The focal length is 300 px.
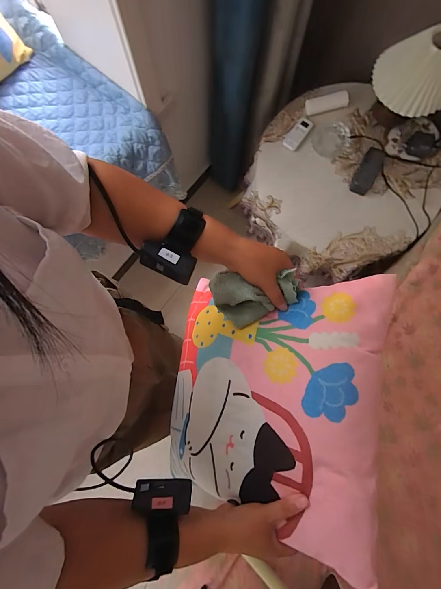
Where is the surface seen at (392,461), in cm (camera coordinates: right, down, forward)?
(45.2, 44.2, 78.3)

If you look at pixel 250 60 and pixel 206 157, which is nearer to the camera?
pixel 250 60

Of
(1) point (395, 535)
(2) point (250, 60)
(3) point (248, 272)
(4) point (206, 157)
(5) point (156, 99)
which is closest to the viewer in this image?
(3) point (248, 272)

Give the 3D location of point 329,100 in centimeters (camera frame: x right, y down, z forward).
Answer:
(36.1, -64.3, 99.3)

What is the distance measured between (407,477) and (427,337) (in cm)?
37.4

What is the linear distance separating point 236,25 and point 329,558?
120.8 cm

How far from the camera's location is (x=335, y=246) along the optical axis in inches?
37.19

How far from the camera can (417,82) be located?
2.539 ft

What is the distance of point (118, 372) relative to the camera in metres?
0.386

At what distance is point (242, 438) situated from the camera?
40.2cm

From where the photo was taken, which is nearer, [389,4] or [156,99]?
[389,4]

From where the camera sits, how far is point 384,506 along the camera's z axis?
0.766 meters

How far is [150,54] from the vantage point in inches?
39.69

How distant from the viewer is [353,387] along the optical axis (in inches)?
14.67

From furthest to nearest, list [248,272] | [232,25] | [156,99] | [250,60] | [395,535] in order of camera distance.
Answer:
[156,99] > [250,60] > [232,25] > [395,535] > [248,272]

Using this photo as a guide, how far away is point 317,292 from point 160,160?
0.706 metres

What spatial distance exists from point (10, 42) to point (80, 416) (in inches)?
46.02

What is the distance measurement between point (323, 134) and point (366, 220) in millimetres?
324

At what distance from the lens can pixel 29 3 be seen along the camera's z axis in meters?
0.925

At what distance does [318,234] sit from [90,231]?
764 millimetres

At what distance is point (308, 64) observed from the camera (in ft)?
3.629

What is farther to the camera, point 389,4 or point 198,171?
point 198,171

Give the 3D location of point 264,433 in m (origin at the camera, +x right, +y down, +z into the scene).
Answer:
(0.057, 0.183, 0.389)
